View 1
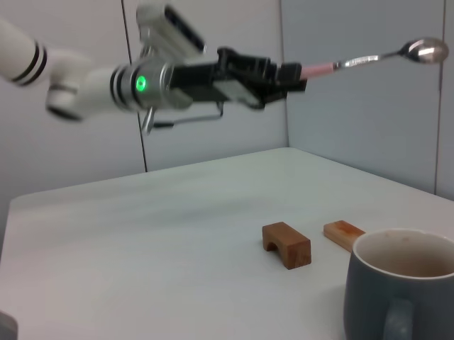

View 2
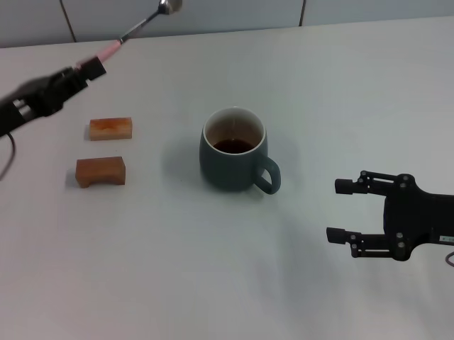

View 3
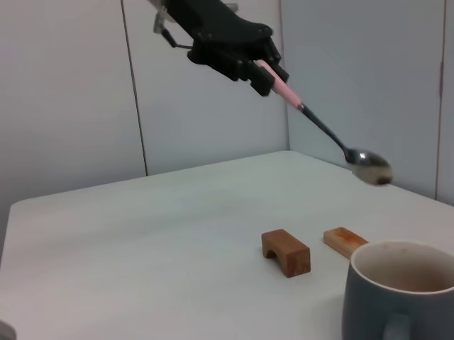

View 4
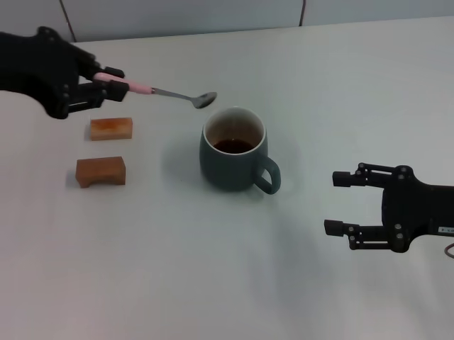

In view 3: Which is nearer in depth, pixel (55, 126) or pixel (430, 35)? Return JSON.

{"value": "pixel (430, 35)"}

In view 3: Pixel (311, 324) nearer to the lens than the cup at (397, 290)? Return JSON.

{"value": false}

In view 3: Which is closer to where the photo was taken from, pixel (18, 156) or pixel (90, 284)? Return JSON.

{"value": "pixel (90, 284)"}

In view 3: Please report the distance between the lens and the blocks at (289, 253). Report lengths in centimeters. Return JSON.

{"value_cm": 45.4}

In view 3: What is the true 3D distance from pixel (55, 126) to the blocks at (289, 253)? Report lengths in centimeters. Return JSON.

{"value_cm": 56.4}

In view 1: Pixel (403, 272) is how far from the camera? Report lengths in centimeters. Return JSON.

{"value_cm": 34.8}

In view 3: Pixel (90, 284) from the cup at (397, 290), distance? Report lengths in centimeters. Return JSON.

{"value_cm": 33.8}

